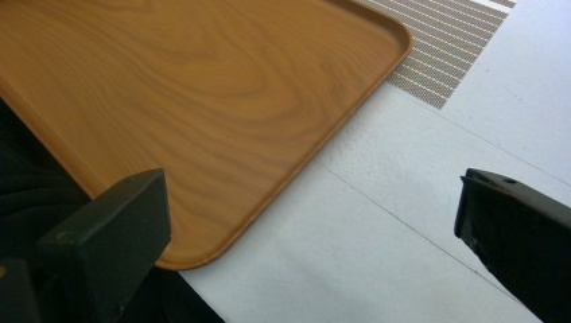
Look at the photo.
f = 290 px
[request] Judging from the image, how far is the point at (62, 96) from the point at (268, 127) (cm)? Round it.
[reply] About 17 cm.
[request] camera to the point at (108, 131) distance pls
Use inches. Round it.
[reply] About 8 in.
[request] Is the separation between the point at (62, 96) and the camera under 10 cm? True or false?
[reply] False.
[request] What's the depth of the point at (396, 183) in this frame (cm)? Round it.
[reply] About 19 cm.
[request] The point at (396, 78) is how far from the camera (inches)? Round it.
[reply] About 9 in.
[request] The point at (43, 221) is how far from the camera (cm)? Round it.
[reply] About 17 cm.
